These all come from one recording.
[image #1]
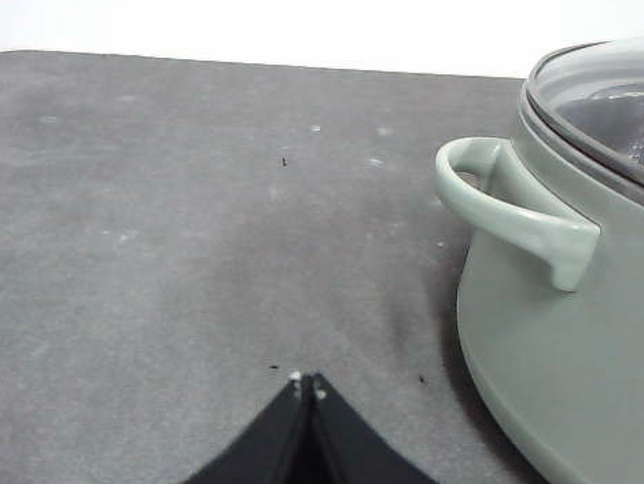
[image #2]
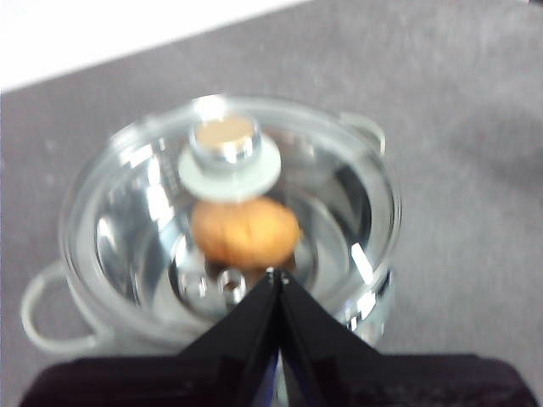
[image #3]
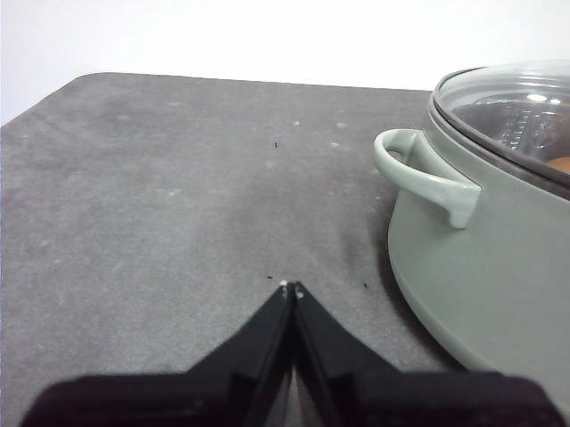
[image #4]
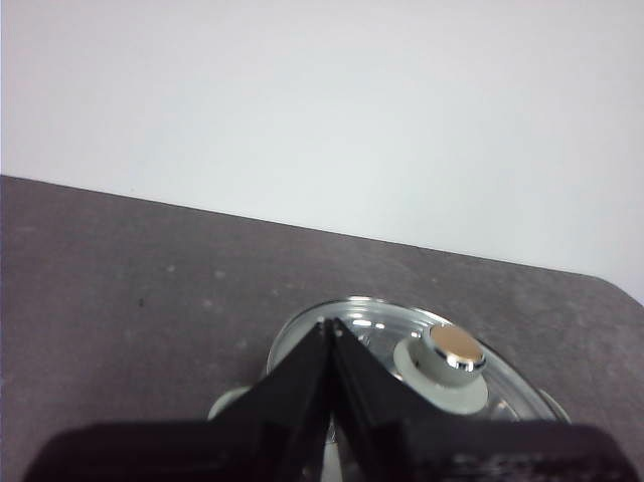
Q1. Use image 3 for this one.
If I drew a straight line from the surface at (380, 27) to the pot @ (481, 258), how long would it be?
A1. Straight line: 0.597 m.

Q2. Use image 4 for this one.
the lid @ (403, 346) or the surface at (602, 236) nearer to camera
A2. It looks like the lid @ (403, 346) is nearer.

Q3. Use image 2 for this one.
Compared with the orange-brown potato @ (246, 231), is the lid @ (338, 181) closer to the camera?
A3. no

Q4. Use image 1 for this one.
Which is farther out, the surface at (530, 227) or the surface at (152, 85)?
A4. Farther: the surface at (152, 85)

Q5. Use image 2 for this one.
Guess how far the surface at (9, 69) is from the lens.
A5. Maybe 0.608 m.

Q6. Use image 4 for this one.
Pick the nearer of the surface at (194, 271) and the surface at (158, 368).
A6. The surface at (158, 368) is the nearer one.

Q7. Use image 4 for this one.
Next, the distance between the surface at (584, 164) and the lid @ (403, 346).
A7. They're about 0.776 m apart.

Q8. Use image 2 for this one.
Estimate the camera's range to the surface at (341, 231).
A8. Depth: 0.353 m.

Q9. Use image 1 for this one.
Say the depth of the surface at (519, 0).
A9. 0.716 m or so.

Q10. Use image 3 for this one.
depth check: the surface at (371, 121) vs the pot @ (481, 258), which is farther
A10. It's the surface at (371, 121).

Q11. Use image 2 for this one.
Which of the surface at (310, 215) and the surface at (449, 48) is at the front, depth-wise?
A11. The surface at (310, 215), by the look of it.

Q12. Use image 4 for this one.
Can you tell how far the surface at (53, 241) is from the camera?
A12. I'd say 0.585 m.

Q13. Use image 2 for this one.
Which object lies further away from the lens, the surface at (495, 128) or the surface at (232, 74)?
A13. The surface at (232, 74), it's more distant.

